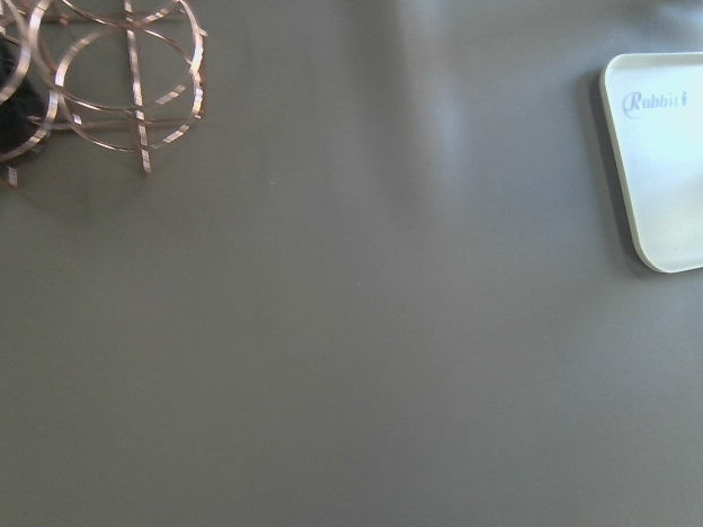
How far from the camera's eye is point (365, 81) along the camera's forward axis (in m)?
0.46

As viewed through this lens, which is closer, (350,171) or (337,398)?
(337,398)

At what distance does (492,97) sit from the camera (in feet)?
1.60

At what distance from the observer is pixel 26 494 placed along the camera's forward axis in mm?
343

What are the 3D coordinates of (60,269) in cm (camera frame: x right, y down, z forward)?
(-20.6, 0.4, 36.9)

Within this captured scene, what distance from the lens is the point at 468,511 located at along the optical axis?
424 millimetres

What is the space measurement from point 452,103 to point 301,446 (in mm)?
323

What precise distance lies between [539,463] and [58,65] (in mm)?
498

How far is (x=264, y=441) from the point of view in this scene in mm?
389

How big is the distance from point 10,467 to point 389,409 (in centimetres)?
26.7

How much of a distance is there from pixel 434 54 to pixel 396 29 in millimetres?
41

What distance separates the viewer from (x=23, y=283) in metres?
0.36

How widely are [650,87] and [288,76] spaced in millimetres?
375

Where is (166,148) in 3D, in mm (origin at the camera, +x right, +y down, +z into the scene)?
(-142, -88, 402)

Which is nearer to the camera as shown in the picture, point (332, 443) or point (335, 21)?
point (332, 443)

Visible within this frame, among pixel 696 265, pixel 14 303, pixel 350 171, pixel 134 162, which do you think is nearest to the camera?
pixel 14 303

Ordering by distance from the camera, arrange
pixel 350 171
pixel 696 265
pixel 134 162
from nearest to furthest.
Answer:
pixel 134 162 < pixel 350 171 < pixel 696 265

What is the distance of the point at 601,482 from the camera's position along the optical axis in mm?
461

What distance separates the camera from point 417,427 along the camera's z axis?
16.64 inches

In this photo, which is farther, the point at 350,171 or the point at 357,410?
the point at 350,171

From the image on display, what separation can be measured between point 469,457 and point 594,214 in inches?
10.10

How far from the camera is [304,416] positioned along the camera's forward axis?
0.40m

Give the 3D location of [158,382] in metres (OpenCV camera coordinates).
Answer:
(-0.139, 0.086, 0.375)
